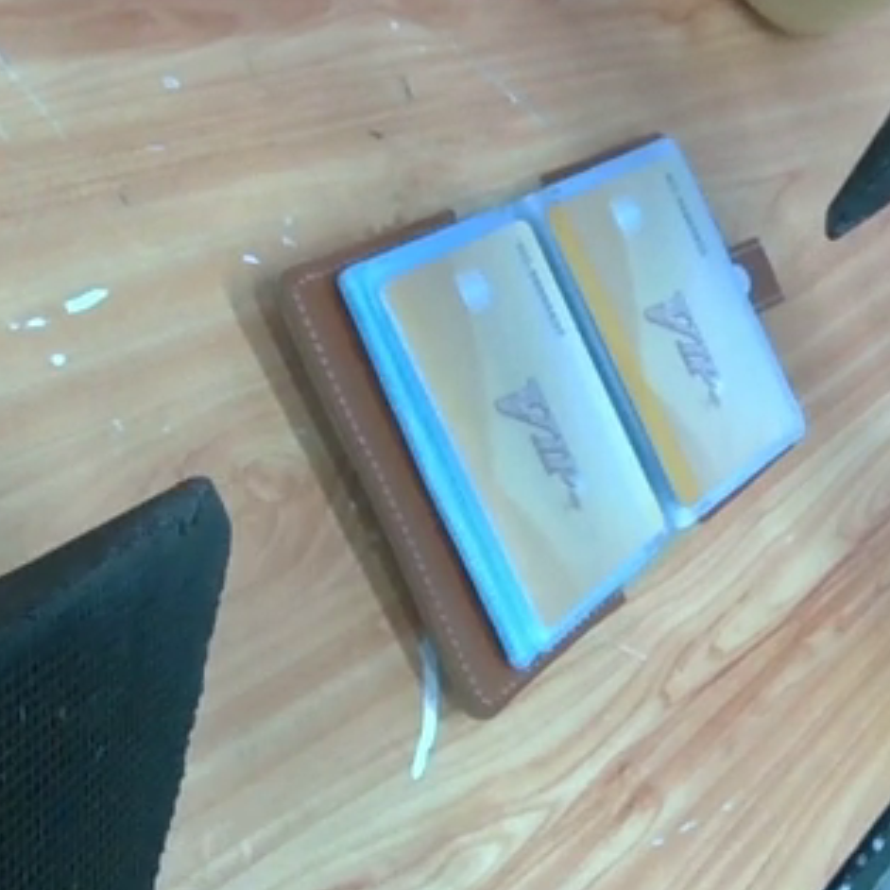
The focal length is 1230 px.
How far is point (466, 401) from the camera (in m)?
0.27
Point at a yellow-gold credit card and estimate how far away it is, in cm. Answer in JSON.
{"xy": [486, 361], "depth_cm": 27.9}
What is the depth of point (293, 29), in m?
0.28
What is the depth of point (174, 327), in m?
0.24
